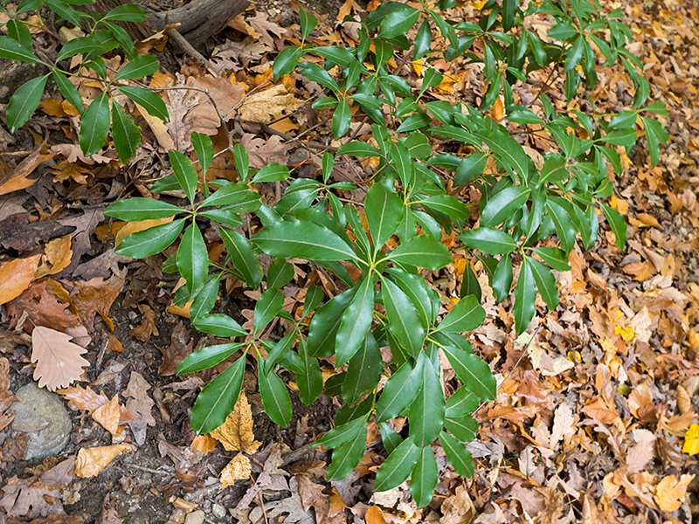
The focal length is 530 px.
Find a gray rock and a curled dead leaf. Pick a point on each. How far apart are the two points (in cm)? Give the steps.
Gray rock: pixel (41, 421), depth ≈ 63.7 cm
Curled dead leaf: pixel (97, 458), depth ≈ 64.8 cm
Difference across the image ≈ 7.8 cm
Depth difference = 64.8 − 63.7 = 1.1 cm
Total distance = √(difference across the image² + depth difference²) = √(7.8² + 1.1²) = 7.9 cm
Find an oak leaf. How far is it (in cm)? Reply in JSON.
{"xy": [56, 358], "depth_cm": 66.5}
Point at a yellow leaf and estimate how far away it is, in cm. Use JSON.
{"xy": [238, 429], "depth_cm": 72.1}
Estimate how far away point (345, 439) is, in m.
0.641
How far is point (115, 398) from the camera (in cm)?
68.1
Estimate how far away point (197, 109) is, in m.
0.862
